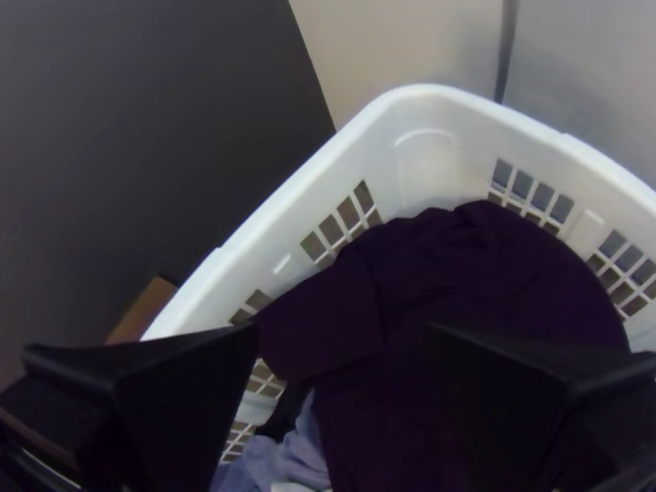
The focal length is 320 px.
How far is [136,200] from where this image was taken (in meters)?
0.678

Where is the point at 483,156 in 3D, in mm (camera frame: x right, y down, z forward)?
(136, -80, 245)

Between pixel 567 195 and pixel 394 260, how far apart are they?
16.3cm

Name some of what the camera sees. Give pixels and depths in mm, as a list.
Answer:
- white basket (427, 89): 247 mm
- dark cloth (490, 264): 248 mm
- blue cloth (291, 461): 233 mm

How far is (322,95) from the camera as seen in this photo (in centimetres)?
90.5

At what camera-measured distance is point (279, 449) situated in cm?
24.1

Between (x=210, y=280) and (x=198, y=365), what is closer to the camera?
(x=198, y=365)

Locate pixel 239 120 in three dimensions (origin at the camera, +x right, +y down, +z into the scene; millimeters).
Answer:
(-238, -333, 767)

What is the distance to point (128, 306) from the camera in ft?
2.661

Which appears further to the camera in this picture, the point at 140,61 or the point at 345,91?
the point at 345,91

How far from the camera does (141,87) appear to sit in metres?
0.533

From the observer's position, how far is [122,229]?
2.253 ft

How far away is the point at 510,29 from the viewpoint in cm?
32.5

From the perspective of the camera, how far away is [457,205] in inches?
11.80

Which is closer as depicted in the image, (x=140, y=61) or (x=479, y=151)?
(x=479, y=151)

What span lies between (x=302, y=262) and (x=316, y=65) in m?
0.759

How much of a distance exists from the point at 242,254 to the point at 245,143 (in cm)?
68.7

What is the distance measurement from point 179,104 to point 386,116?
58.7 centimetres
